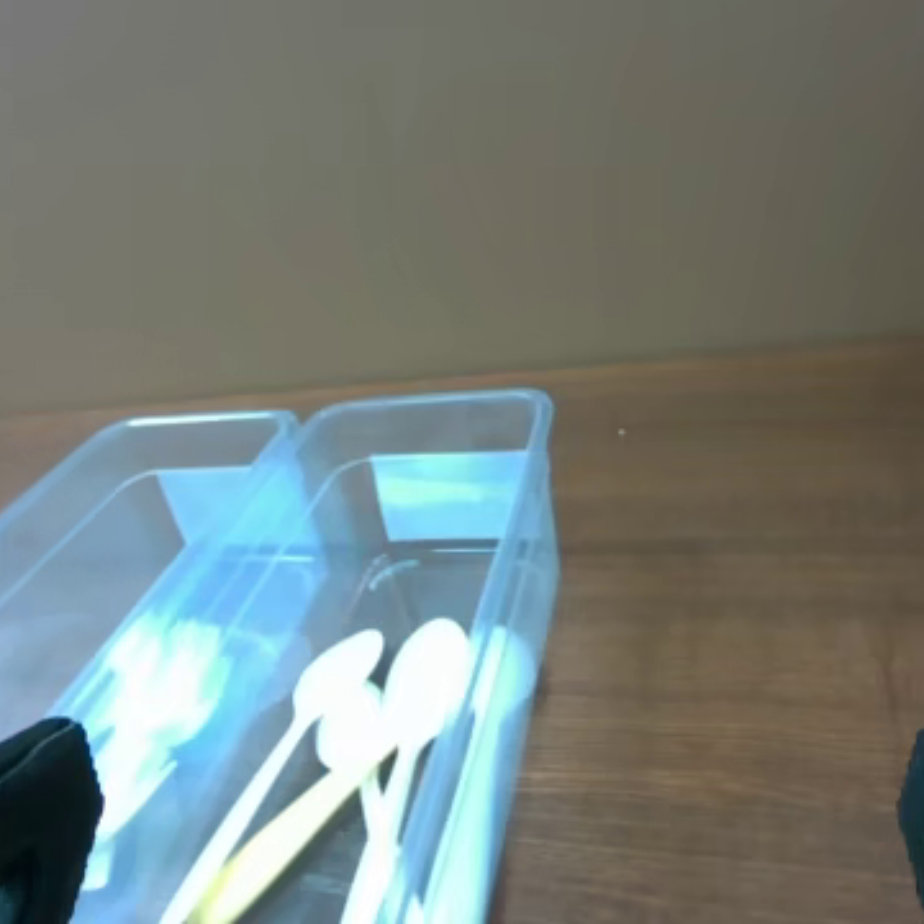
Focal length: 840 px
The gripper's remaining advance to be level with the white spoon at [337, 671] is 25.5 cm.
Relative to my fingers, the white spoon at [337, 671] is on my left.
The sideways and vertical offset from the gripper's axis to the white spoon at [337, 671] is 8.0 cm to the left and 19.2 cm down.
